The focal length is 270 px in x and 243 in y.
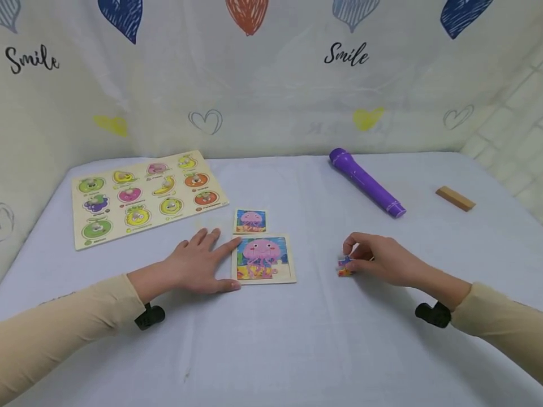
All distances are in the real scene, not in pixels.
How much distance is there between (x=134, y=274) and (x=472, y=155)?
2.740 feet

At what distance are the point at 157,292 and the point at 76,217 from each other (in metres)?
0.324

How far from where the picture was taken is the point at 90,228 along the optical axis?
19.75 inches

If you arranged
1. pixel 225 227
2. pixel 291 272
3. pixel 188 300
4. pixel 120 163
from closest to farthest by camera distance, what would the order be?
1. pixel 188 300
2. pixel 291 272
3. pixel 225 227
4. pixel 120 163

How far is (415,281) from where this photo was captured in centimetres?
36.3

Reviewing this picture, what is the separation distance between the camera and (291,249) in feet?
1.615

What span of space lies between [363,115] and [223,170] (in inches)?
14.61

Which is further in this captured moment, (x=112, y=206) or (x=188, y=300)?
(x=112, y=206)

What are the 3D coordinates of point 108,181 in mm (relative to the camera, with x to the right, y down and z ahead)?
(-372, -56, 594)

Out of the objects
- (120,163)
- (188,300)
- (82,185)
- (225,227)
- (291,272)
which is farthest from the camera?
(120,163)

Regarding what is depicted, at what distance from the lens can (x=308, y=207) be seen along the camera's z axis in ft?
1.879

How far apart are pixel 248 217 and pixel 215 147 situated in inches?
10.12

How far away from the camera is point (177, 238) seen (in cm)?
49.4

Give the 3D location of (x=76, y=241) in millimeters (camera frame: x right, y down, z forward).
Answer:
(-362, 79, 482)

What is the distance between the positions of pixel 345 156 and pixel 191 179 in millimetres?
368

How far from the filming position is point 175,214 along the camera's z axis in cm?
53.5

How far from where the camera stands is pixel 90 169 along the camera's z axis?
24.43 inches

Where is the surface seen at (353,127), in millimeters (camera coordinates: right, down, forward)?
(206, -211, 674)

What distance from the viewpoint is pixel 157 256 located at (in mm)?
462

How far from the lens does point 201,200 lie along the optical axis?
1.851ft

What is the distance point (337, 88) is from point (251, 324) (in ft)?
1.807

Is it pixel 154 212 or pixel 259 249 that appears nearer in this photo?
pixel 259 249

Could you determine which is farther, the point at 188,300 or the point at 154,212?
the point at 154,212
